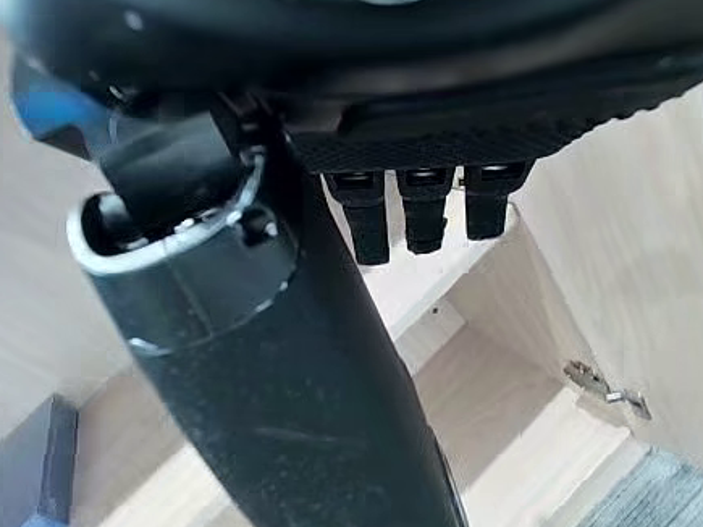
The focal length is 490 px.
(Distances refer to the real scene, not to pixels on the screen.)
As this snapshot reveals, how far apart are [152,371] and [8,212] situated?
0.556 metres

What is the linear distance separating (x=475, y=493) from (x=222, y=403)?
0.589 meters

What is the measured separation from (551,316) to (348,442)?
444 mm

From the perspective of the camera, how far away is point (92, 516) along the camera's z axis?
383 millimetres

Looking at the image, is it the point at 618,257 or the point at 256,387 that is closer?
the point at 256,387

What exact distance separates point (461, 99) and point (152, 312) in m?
0.047

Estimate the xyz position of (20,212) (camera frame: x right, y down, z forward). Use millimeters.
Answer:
(-342, -52, 519)

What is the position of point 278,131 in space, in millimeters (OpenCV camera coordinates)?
(-9, -17, 64)

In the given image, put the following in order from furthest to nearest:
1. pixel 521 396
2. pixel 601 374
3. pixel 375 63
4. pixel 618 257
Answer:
pixel 521 396 → pixel 601 374 → pixel 618 257 → pixel 375 63

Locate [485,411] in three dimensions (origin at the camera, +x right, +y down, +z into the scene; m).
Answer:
(0.177, 0.194, 0.625)

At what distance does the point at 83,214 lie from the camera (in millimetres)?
65

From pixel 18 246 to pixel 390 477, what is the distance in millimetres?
574

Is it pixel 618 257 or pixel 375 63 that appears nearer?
pixel 375 63

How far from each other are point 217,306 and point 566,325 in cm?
46.3

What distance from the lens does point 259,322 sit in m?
0.064

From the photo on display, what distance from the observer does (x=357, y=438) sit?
0.074 m

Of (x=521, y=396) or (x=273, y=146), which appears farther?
(x=521, y=396)

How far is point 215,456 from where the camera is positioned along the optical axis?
74mm

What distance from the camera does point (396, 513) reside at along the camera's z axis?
81 millimetres

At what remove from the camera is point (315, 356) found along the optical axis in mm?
69

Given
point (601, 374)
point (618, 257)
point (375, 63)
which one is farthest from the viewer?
point (601, 374)

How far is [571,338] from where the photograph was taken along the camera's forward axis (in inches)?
18.78

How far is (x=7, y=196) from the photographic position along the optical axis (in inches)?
20.15
